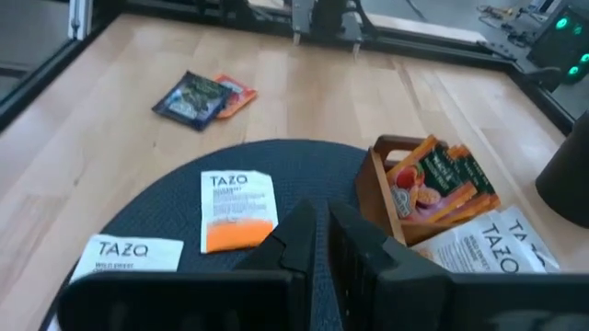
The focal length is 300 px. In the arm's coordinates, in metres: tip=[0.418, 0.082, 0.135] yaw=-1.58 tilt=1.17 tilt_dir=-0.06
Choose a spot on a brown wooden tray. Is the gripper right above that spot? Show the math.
Brown wooden tray: pixel (409, 233)
Spot straight below the gripper: below the picture
Error right in the picture: about 0.097 m
Error up in the picture: about 0.068 m
Picture right, in the arm's axes = (cos(yaw), sin(yaw)) = (cos(-1.58), sin(-1.58)) = (-0.009, -1.000)
Picture up, in the arm's axes = (-sin(yaw), cos(yaw)) = (1.000, -0.009)
Move = error right * picture right + error up * picture up = 0.097 * (-0.009, -1.000) + 0.068 * (1.000, -0.009) = (0.067, -0.098) m
Target = tip + move = (0.418, 0.082) + (0.067, -0.098) = (0.485, -0.016) m
Distance to move = sqrt(0.067^2 + (-0.098)^2) = 0.119 m
Lined up (within 0.02 m)? 0.119 >= 0.02, so no
